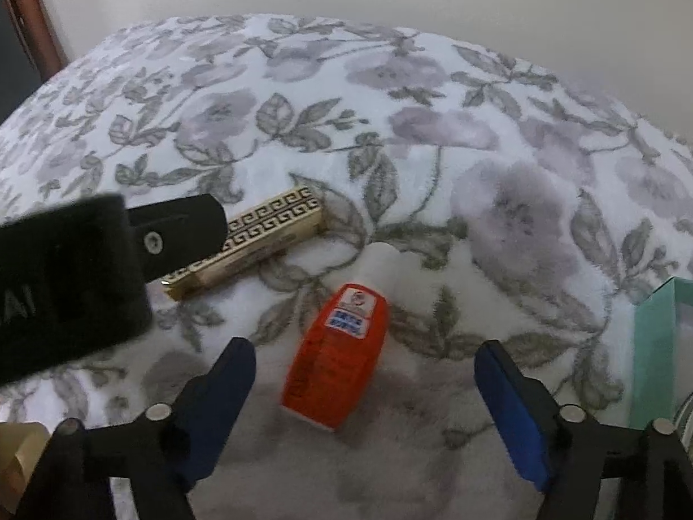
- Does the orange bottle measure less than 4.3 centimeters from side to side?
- Yes
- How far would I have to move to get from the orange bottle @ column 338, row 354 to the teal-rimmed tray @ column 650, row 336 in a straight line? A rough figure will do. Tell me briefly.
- Somewhere around 13 centimeters.
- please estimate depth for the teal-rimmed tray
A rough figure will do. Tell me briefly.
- Depth: 11 centimeters.
